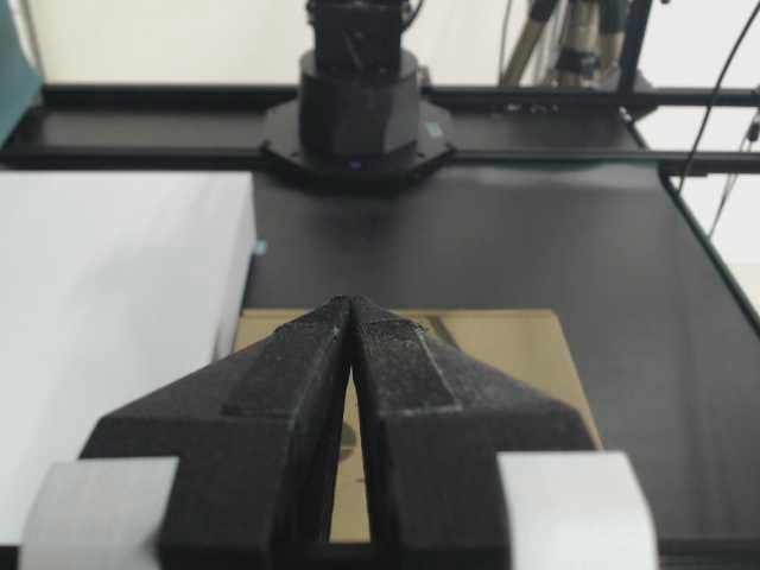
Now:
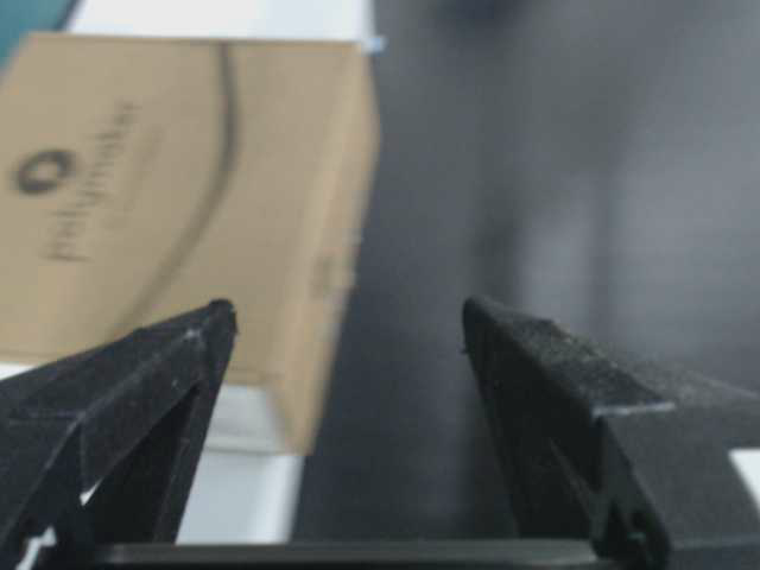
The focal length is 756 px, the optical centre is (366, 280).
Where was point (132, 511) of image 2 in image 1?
on the gripper
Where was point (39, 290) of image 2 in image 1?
out of view
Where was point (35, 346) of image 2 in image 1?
out of view
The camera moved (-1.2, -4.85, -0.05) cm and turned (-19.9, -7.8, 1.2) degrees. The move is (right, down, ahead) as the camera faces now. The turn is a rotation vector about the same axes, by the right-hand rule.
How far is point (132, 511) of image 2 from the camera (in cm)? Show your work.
Match in image 1: it moves with the camera, so can't triangulate
Depth by eye ≈ 12.8 cm
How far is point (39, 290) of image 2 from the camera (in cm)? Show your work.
Match in image 1: out of view, so can't triangulate
Depth by eye ≈ 33.8 cm
